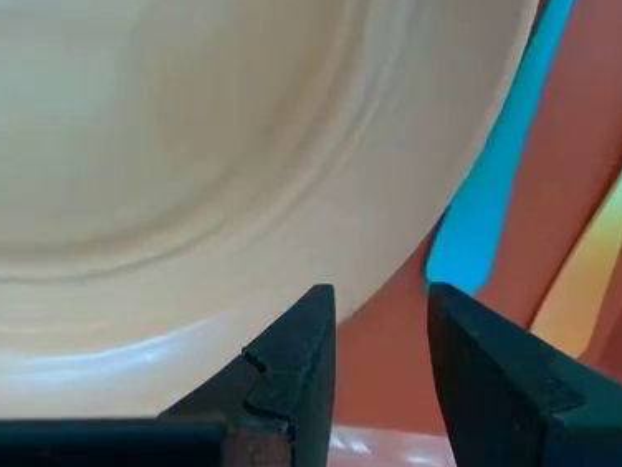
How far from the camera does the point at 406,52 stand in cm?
12.6

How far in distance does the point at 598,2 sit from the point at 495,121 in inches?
1.57

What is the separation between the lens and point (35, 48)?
0.433 feet

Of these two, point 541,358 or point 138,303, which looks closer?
point 541,358

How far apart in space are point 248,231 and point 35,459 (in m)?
0.113

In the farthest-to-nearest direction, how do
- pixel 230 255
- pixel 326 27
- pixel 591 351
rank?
1. pixel 591 351
2. pixel 230 255
3. pixel 326 27

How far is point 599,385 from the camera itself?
65 mm

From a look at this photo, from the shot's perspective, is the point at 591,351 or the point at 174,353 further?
the point at 591,351

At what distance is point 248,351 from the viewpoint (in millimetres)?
75

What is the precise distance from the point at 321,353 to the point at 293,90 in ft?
0.261

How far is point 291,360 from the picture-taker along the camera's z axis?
2.83 inches

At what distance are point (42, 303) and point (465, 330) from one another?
0.125 metres

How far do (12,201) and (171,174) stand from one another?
0.044 meters

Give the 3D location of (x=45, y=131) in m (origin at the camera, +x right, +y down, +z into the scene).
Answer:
(-0.069, -0.027, 0.141)

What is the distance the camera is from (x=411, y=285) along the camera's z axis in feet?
0.541

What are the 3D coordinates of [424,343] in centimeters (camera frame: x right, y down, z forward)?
(3.7, 3.6, 17.5)

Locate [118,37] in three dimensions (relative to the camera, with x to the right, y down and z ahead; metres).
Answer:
(-0.047, -0.048, 0.130)

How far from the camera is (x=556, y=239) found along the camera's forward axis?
159 mm

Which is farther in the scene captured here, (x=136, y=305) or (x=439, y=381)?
(x=136, y=305)

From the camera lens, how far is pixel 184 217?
15.0 cm

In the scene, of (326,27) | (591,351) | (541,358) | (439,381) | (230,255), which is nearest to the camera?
(541,358)

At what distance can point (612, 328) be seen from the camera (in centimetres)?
17.2

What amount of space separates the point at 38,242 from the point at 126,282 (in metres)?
0.026
